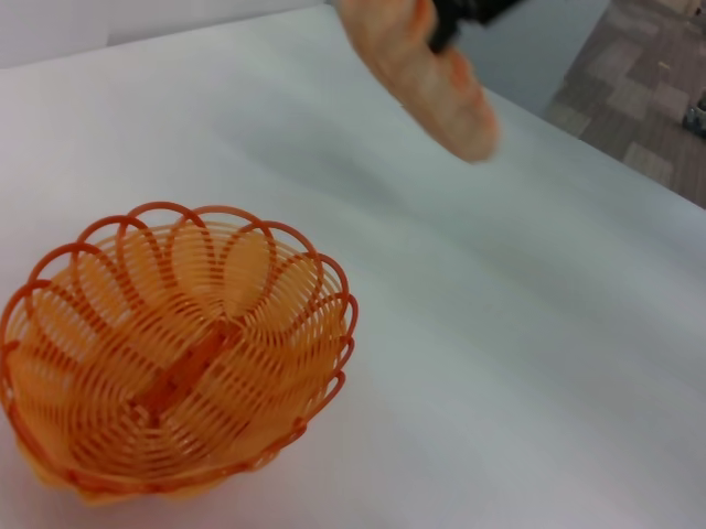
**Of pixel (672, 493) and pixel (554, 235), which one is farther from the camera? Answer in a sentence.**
Comparing pixel (554, 235) with pixel (672, 493), the object at greater depth is pixel (554, 235).

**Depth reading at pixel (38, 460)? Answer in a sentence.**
Pixel (38, 460) is at a depth of 22.6 cm.

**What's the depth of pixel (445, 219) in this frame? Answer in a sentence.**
Pixel (445, 219) is at a depth of 52.9 cm.

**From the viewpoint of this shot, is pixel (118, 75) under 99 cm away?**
yes

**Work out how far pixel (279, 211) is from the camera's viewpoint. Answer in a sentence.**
The distance between the lens and pixel (279, 211) is 45.4 cm.

